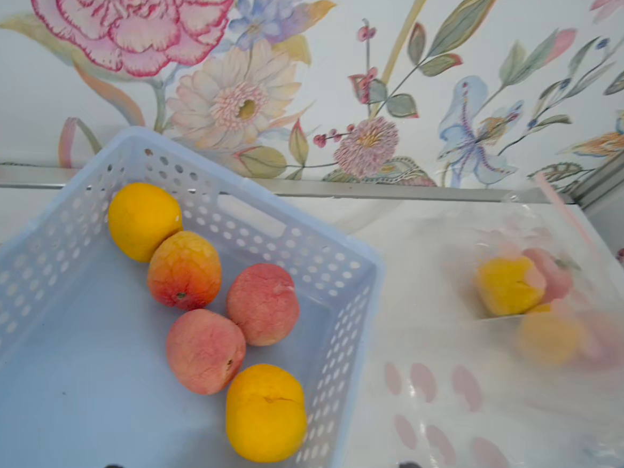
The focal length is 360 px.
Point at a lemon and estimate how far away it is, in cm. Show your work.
Position in the image: (145, 214)
Edges: (116, 244), (167, 193)
Size in the image = sqrt((167 - 116)^2 + (244 - 193)^2) = 72 px
True size: about 5.8 cm
Distance = focal length * true size / size in the image = 360 * 5.8 / 72 = 29.0 cm
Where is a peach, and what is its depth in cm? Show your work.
Position in the image: (205, 345)
Edges: (173, 324), (234, 376)
Size in the image = sqrt((234 - 173)^2 + (376 - 324)^2) = 80 px
True size: about 5.8 cm
Distance = focal length * true size / size in the image = 360 * 5.8 / 80 = 26.1 cm
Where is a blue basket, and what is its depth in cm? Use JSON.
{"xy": [30, 379], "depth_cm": 26.7}
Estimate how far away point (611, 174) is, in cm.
60.8
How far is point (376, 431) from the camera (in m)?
0.33
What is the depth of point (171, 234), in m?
0.31
